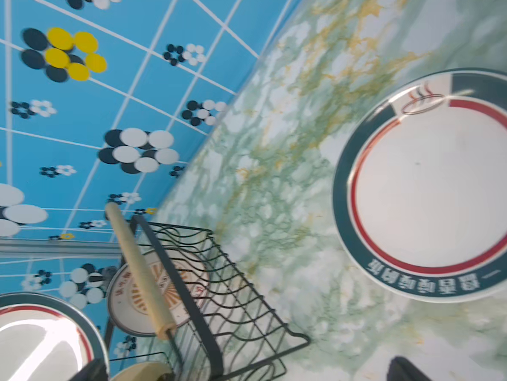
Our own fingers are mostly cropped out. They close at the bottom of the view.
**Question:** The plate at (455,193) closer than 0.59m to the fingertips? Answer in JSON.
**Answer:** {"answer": true}

